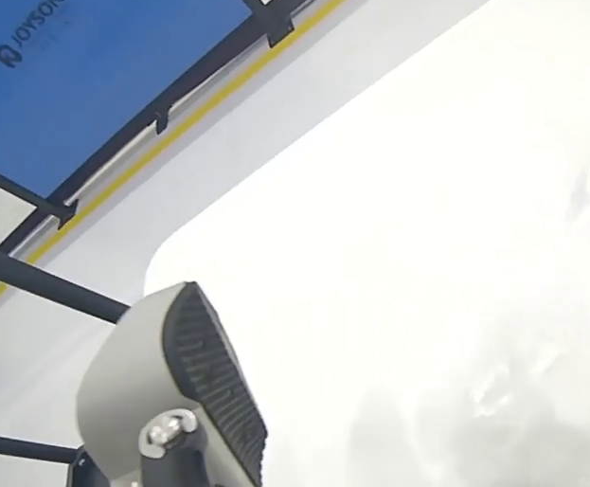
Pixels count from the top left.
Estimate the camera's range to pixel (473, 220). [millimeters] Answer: 215 mm
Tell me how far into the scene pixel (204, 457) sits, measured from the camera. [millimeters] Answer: 78 mm
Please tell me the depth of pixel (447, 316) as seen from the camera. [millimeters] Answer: 198 mm
